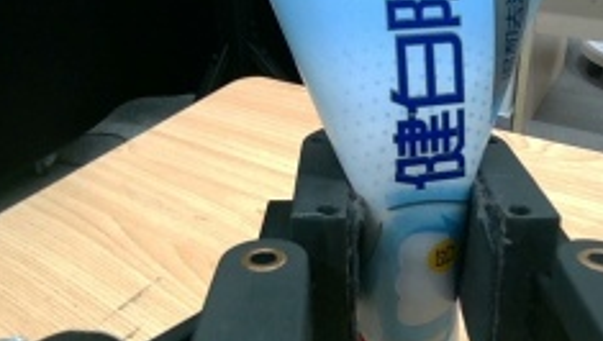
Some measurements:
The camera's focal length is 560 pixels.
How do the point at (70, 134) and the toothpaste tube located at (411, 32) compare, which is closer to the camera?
the toothpaste tube located at (411, 32)
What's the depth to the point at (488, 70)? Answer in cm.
approx. 7.7 centimeters
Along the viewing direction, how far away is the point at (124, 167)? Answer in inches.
approx. 17.8 inches
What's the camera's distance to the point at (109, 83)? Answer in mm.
approx. 1593 millimeters
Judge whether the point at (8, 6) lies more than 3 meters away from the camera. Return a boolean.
false
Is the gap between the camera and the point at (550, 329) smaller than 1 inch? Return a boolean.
false
